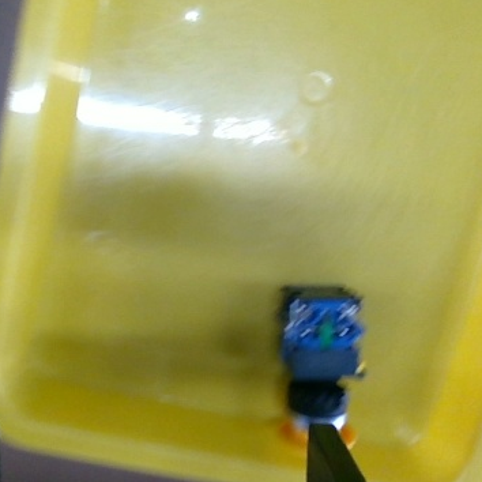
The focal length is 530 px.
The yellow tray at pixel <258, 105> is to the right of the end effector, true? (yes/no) Yes.
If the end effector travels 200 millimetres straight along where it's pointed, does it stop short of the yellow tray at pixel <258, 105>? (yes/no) No.
